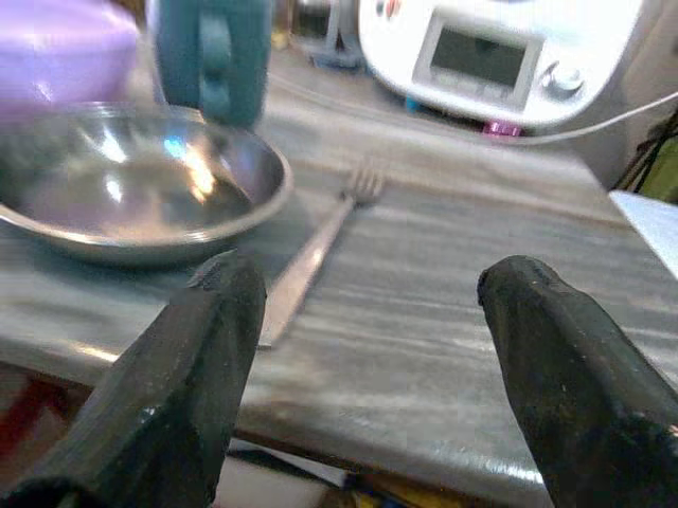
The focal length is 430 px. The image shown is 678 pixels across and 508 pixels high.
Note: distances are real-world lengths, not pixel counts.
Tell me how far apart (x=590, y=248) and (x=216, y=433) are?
0.304 meters

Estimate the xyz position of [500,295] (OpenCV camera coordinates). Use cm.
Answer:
(3.5, 1.0, 9.2)

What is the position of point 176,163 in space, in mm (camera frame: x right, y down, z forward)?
(-94, -49, 246)

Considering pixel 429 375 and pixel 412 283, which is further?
pixel 412 283

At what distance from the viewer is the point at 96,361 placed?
154mm

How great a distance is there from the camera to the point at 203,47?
25.0 cm

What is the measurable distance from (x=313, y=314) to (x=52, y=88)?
0.620ft

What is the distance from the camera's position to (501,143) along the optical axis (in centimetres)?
45.0

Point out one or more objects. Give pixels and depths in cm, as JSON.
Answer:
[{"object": "fork", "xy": [318, 249], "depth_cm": 21.8}]

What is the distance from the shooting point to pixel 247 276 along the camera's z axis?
9.0 cm

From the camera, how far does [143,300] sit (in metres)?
0.178

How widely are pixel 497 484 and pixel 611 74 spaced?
457mm

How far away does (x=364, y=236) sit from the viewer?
247 mm

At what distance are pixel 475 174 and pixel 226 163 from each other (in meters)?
0.216

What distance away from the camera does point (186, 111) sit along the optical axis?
0.254m

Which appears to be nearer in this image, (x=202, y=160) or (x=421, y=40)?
(x=202, y=160)

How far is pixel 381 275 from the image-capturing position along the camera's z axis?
8.70 inches

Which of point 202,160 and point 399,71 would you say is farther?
point 399,71
